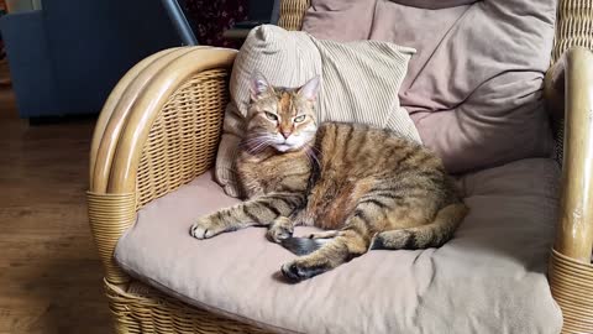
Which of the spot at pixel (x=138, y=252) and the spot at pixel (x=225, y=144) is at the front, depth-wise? the spot at pixel (x=138, y=252)
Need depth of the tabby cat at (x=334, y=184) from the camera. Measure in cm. 142 cm
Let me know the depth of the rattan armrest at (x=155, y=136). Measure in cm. 136 cm
